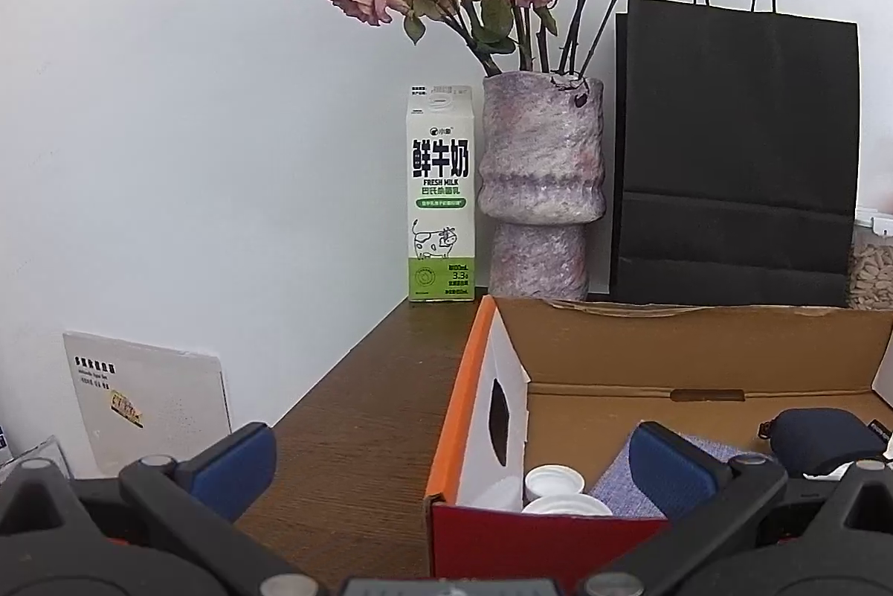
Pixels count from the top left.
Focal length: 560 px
(1) The milk carton at x=442, y=194: how wide? A rough figure will do. Don't use digits.
Solution: Seven centimetres
(2) what depth is the black paper bag at x=734, y=157 at
A rough figure will do. Don't use digits.
Solution: Forty-eight centimetres
(3) How far apart are the milk carton at x=442, y=194 and the black paper bag at x=734, y=157 in real space, point to point? A rough figure will do. Don't use digits.
Solution: Thirty centimetres
(4) Report the longest visible dimension of the milk carton at x=442, y=194. A rough figure will do. Don't use digits.
Solution: Twenty-three centimetres
